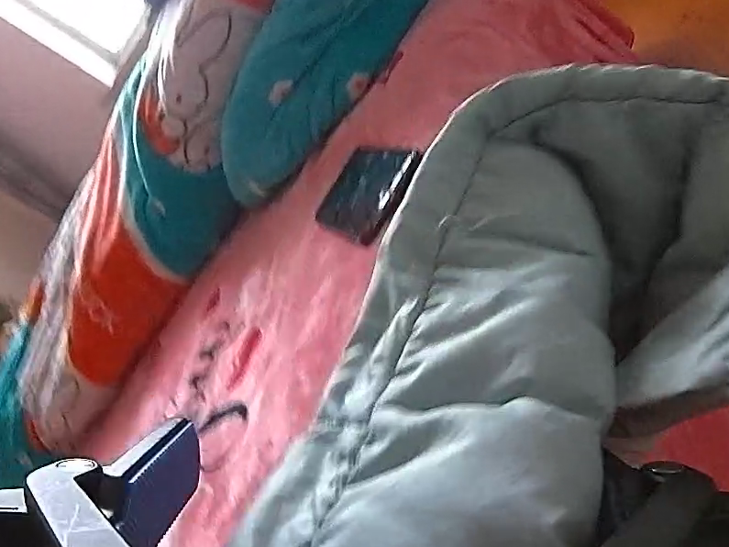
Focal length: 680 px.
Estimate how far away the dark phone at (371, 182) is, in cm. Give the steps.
Actual size ≈ 8.1 cm
Edges: (342, 235), (391, 148)
Size in the image = √((391 - 342)² + (235 - 148)²) = 100 px
Distance = focal length · actual size / size in the image = 680 · 8.1 / 100 = 55.1 cm
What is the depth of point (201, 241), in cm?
87.8
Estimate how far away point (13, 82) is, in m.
2.22
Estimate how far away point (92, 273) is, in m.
0.94
